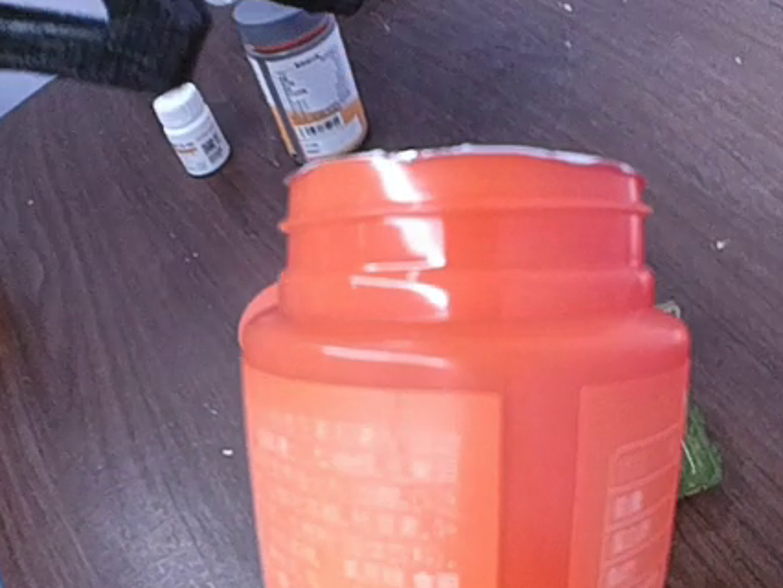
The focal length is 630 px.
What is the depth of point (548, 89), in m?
0.382
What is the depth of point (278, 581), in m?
0.064
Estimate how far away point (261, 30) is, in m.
0.284
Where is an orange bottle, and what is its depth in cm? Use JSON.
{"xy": [465, 370], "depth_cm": 5.2}
